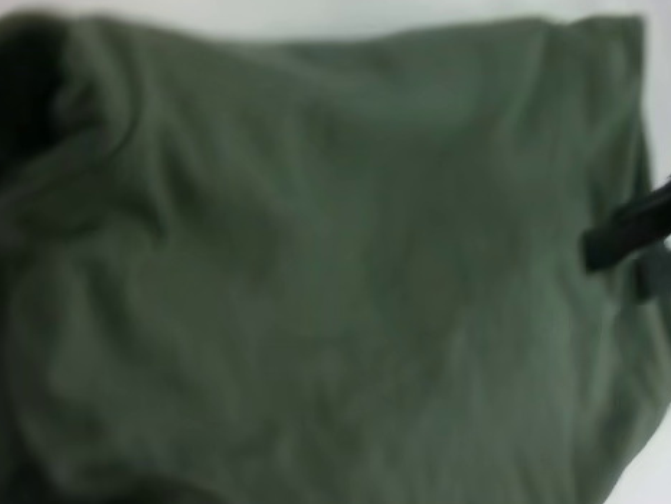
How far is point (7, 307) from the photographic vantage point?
23.6 centimetres

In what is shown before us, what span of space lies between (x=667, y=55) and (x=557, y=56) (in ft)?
0.817

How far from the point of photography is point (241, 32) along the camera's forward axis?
1.121 ft

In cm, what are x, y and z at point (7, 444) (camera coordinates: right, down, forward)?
(-8.5, 5.0, 22.9)

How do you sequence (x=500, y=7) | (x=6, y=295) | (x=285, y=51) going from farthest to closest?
(x=500, y=7) > (x=285, y=51) > (x=6, y=295)

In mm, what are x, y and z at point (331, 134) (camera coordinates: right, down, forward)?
(-1, -48, 364)

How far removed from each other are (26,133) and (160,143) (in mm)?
44

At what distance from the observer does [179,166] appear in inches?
11.45

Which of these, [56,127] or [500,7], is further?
[500,7]

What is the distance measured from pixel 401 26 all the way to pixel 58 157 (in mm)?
226

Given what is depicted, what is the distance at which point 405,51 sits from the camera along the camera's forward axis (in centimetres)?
42.4

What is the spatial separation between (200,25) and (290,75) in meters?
0.043

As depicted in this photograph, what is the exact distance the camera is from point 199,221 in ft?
0.969

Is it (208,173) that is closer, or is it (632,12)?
(208,173)

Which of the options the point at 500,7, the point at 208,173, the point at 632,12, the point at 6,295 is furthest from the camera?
the point at 632,12

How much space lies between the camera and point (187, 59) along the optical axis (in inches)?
12.27

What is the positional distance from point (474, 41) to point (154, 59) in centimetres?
22.7

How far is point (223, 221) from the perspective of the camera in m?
0.304

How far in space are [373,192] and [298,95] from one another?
5.6 cm

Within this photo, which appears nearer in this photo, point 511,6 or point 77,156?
point 77,156

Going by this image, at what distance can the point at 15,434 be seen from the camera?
22.9 centimetres

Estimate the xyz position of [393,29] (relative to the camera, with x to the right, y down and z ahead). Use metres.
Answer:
(0.028, -0.106, 0.424)

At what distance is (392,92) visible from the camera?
404 mm
